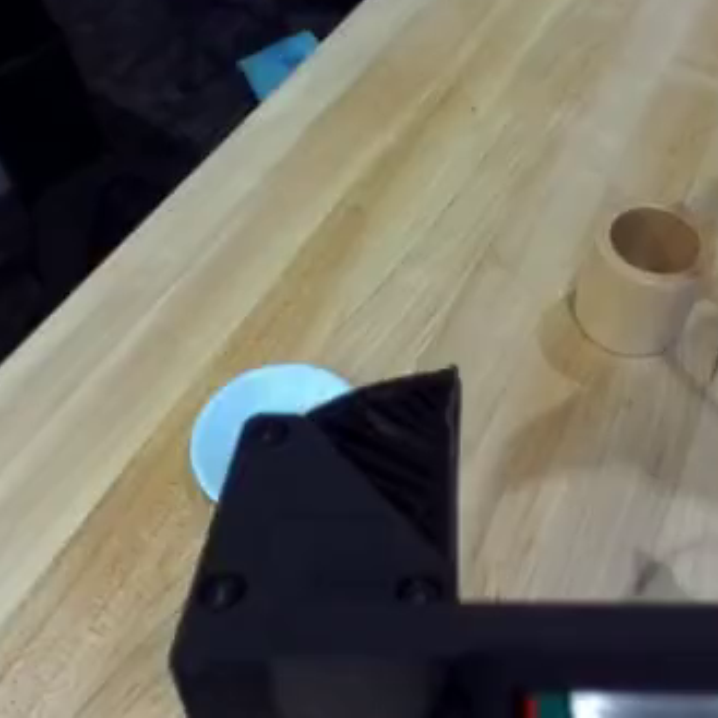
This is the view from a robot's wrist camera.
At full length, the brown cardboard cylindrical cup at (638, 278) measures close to 76 mm.
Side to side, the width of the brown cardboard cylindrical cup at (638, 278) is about 53 mm.
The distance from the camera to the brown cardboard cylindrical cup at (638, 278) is 367 mm.
